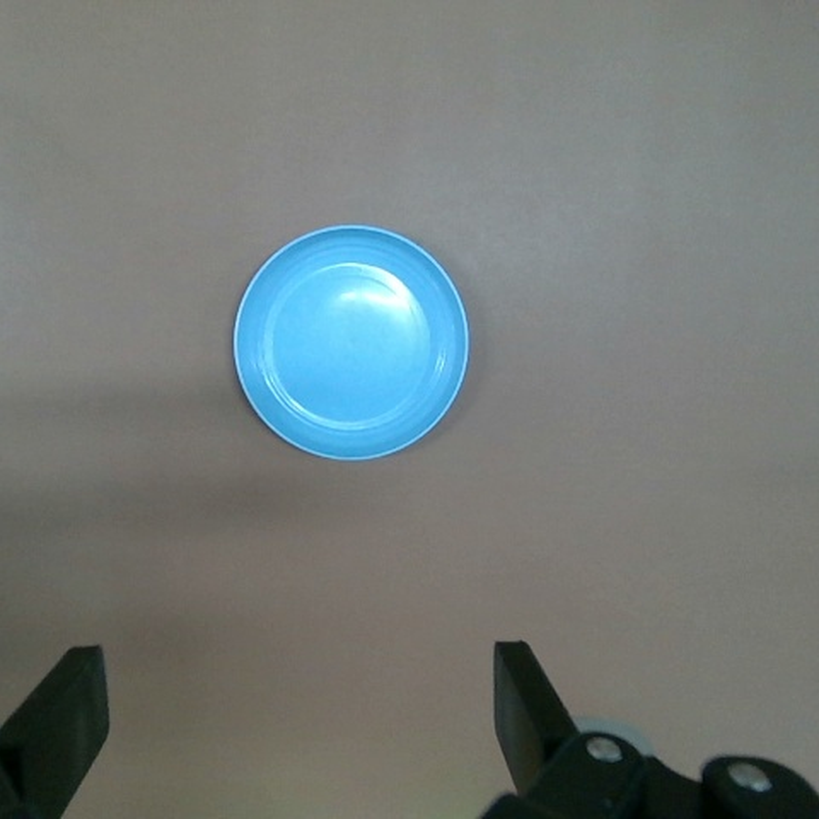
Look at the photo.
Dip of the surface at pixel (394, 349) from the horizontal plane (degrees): 0°
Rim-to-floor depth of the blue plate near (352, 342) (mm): 18 millimeters
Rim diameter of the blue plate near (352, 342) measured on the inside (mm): 185 millimeters
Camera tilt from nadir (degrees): 10°
